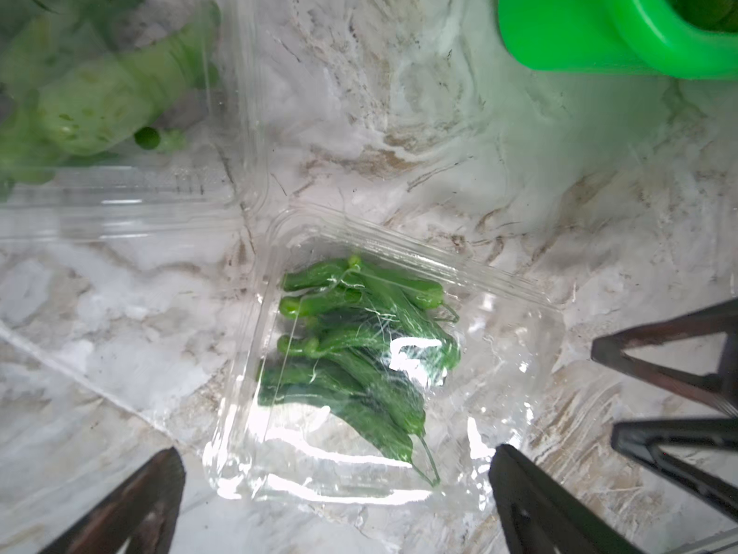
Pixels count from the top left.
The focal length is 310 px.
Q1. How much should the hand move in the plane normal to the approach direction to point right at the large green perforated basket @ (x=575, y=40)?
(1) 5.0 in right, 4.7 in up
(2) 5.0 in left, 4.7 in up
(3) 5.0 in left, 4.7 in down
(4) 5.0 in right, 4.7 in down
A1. 1

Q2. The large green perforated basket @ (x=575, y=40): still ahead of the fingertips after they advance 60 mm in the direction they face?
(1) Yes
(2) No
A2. 1

